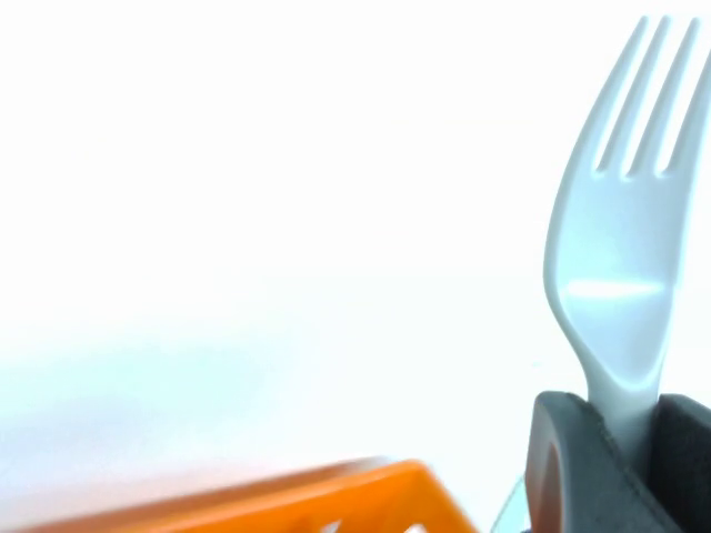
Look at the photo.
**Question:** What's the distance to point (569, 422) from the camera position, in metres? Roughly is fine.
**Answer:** 0.10 metres

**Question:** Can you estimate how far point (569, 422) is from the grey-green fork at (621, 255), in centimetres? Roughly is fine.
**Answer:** 4 centimetres

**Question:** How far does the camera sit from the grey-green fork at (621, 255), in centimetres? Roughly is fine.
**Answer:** 12 centimetres

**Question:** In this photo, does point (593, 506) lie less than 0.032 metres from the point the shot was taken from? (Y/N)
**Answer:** N

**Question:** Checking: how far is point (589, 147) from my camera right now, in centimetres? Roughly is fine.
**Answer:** 12 centimetres

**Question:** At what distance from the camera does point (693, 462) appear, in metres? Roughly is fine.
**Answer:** 0.10 metres

